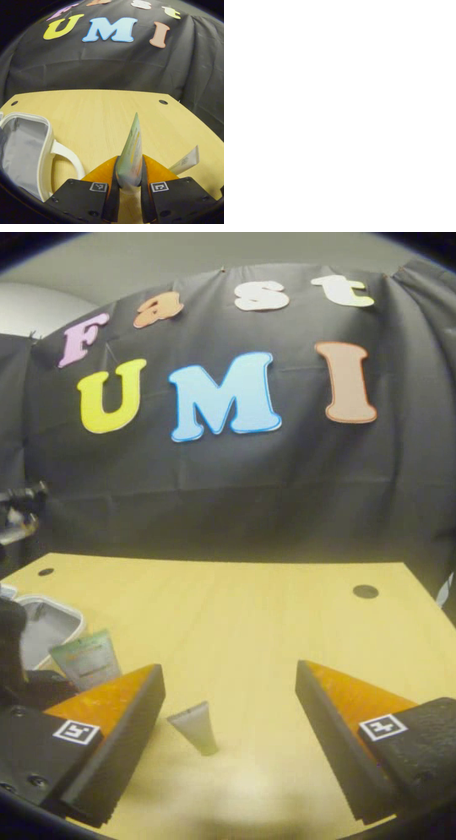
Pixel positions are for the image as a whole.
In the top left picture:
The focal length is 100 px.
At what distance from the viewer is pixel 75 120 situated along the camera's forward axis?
32.9cm

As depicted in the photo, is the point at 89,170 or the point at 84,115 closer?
the point at 89,170

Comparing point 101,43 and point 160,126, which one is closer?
point 160,126

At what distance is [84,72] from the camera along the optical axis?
73.1 cm

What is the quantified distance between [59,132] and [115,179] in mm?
260

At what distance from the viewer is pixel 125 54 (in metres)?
0.673

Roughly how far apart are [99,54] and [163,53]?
21.89 inches

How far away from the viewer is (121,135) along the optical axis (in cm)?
28.6

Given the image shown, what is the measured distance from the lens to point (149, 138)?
28.2 cm

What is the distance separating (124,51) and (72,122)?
2.323 ft

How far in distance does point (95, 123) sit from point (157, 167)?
25.7 cm

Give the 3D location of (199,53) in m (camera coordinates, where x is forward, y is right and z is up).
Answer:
(0.480, 0.759, 0.645)

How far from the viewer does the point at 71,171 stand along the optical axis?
17.6 centimetres

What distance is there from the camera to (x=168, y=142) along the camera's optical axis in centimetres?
26.8

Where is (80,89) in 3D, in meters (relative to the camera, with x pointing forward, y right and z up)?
(0.810, -0.274, 0.220)

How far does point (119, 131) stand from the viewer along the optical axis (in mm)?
303

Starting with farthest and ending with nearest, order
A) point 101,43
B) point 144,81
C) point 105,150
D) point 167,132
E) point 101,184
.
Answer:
point 144,81
point 101,43
point 167,132
point 105,150
point 101,184

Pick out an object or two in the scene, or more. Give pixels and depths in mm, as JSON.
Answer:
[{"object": "table", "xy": [92, 115], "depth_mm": 363}]
